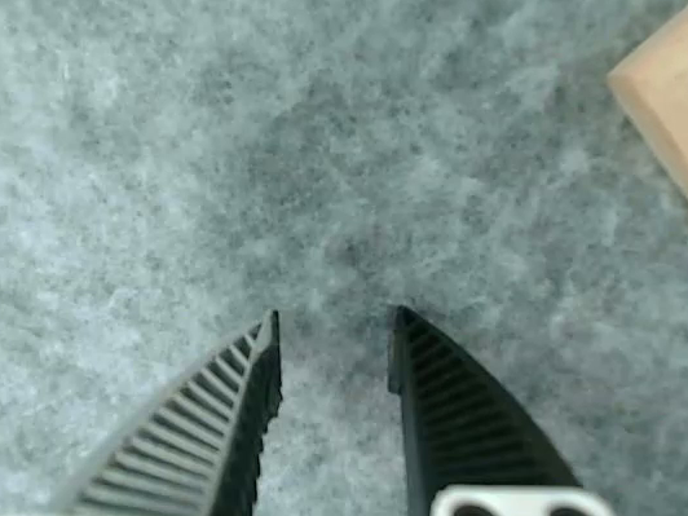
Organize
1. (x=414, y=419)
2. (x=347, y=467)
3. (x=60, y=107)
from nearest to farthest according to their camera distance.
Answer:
(x=414, y=419) < (x=60, y=107) < (x=347, y=467)

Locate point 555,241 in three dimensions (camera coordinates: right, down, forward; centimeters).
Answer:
(4.2, -0.3, 11.7)

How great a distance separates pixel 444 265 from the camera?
0.118m

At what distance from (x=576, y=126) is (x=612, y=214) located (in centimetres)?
1.9

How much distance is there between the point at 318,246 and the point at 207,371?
3.3 cm

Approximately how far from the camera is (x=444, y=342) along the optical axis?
0.353 ft

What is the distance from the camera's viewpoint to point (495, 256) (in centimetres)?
11.7

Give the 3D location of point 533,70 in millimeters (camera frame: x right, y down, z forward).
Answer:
(35, -34, 107)

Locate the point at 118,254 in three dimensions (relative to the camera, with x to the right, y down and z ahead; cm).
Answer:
(-4.6, -0.1, 11.8)

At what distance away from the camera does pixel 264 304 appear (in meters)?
0.121

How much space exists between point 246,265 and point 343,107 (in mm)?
37

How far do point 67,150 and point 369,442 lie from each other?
0.087 metres

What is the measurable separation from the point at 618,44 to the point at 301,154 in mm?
61

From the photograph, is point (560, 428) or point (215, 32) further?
point (560, 428)

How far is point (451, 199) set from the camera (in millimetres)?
114

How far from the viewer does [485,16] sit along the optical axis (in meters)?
0.105

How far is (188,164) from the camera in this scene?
113 mm

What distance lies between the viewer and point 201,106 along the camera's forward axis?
109 mm

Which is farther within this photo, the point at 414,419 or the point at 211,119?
the point at 211,119

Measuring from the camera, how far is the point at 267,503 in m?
0.135

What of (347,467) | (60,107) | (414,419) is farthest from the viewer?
(347,467)

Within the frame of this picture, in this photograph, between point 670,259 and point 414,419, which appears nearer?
point 414,419

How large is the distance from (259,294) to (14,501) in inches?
3.07
